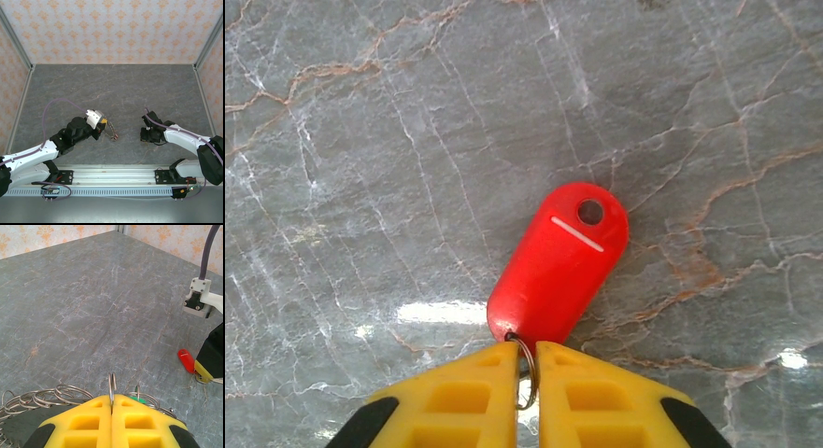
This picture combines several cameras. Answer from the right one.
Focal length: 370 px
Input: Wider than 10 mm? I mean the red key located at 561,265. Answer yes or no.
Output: Yes.
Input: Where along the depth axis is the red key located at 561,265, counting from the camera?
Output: 83 mm.
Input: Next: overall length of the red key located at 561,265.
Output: 41 mm.
